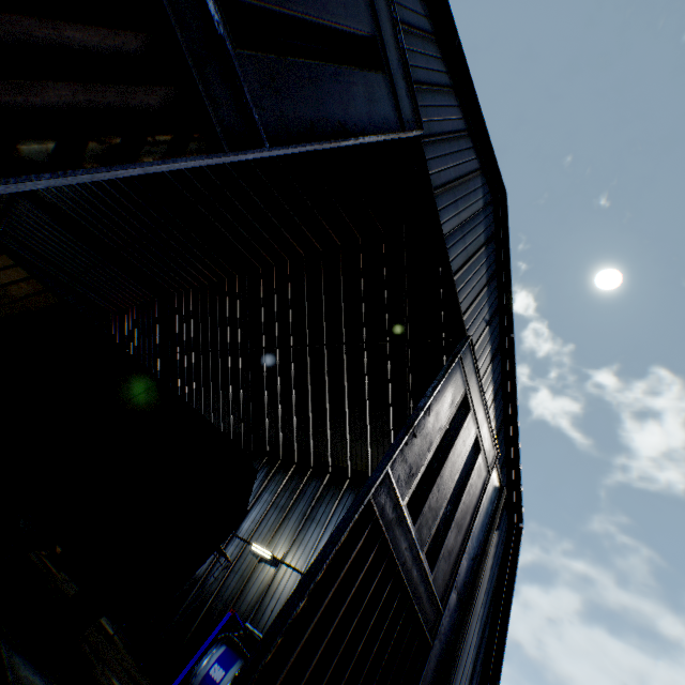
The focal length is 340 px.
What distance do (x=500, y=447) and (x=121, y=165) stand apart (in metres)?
13.6

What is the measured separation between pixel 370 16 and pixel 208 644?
18177 mm

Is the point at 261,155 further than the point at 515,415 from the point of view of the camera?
No

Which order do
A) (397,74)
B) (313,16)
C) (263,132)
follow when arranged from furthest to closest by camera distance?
(397,74) → (313,16) → (263,132)

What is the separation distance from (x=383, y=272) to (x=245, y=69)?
1310cm

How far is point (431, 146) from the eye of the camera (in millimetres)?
9266

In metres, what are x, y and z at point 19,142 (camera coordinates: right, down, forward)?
(-2.61, -1.62, 2.78)

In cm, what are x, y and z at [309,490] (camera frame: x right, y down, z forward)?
(-186, 843, 1948)

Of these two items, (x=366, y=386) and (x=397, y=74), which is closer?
(x=397, y=74)

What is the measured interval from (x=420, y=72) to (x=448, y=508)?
11460mm

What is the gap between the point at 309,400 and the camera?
2077 cm

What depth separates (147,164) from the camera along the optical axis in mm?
3453

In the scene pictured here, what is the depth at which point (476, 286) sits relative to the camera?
11.5 meters

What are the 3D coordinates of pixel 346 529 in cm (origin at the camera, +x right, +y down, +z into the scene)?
(6, 304, 557)

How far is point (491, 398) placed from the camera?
40.2ft

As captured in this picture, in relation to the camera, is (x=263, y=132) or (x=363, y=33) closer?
(x=263, y=132)

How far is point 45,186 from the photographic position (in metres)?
2.98

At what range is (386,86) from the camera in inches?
287

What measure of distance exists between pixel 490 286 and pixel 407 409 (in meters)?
6.79

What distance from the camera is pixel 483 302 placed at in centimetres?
1197

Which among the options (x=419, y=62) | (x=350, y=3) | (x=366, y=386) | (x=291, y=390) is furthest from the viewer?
(x=291, y=390)

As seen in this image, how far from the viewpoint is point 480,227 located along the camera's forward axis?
12055 millimetres

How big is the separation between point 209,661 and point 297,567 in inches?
221
